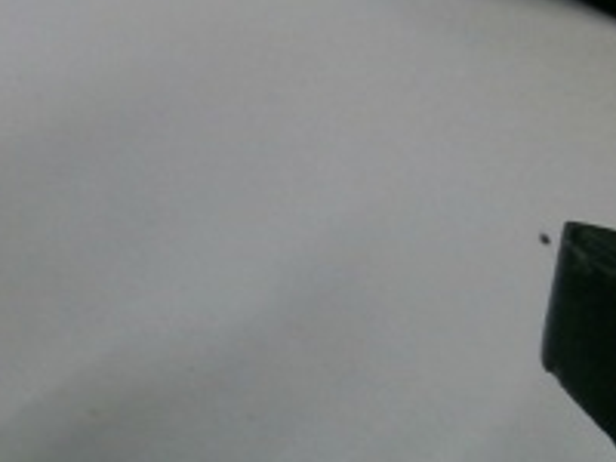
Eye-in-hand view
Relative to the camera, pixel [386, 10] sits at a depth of 0.217 m.
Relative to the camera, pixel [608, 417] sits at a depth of 0.090 m.
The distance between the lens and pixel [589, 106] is 0.210 m.
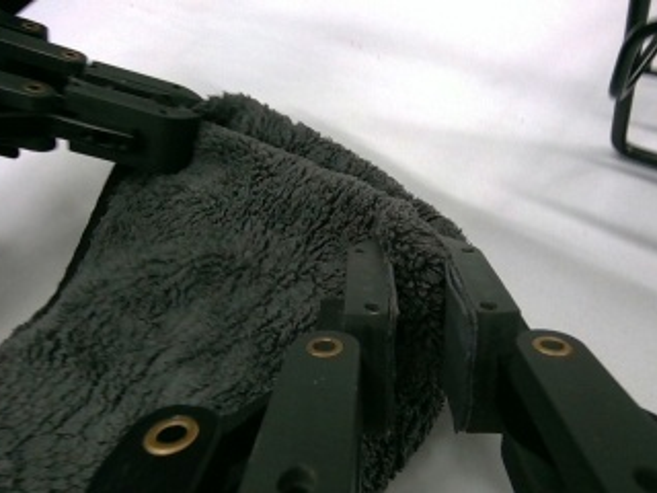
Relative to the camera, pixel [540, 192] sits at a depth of 0.136 m.
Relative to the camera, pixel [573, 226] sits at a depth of 0.126 m.
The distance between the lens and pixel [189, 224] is 0.150 m.
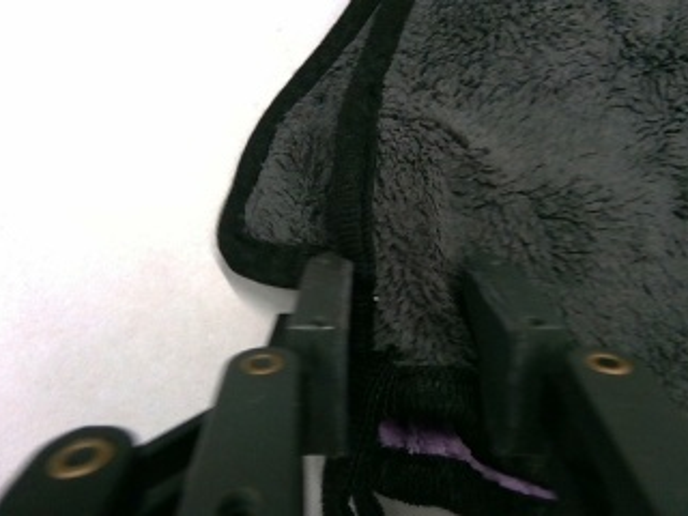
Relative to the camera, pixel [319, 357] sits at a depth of 0.072 m.
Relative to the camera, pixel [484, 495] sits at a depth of 0.079 m.
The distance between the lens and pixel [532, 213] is 0.095 m.
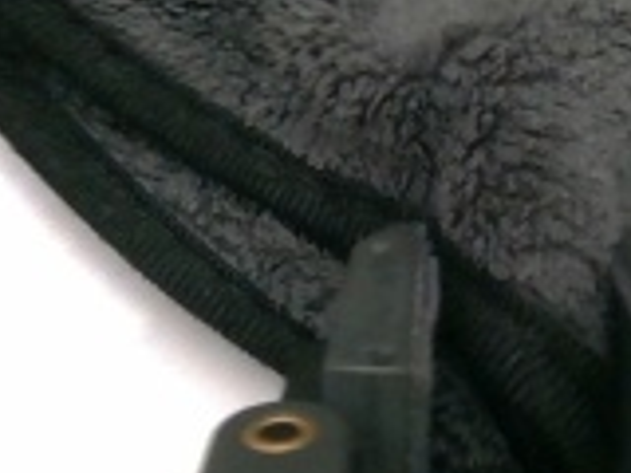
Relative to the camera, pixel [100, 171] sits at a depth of 0.105 m.
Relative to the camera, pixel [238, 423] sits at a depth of 0.071 m.
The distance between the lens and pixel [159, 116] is 0.103 m.
